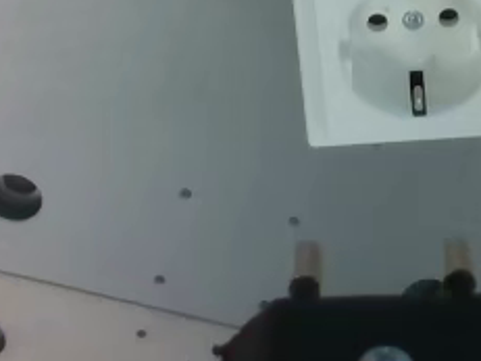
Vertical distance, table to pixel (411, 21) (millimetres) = 33
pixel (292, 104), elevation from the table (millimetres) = 0
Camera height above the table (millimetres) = 334
